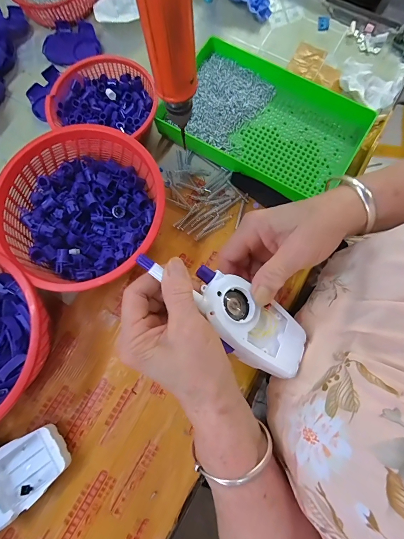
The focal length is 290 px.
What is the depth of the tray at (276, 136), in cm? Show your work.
Opposite edges: (196, 58), (365, 138)
Real size ≈ 24.2 cm
Size in pixels = sqrt((365 - 196)^2 + (138 - 58)^2) = 187 px
Distance from the camera = focal length * real size / size in pixels = 290 * 24.2 / 187 = 37.5 cm
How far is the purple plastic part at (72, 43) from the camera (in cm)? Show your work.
Opposite edges: (42, 48), (102, 48)
Real size ≈ 9.1 cm
Size in pixels = 102 - 42 = 60 px
Distance from the camera = focal length * real size / size in pixels = 290 * 9.1 / 60 = 44.0 cm
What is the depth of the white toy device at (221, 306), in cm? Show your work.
Opposite edges: (139, 255), (299, 367)
Real size ≈ 16.7 cm
Size in pixels = sqrt((299 - 139)^2 + (367 - 255)^2) = 195 px
Distance from the camera = focal length * real size / size in pixels = 290 * 16.7 / 195 = 24.8 cm
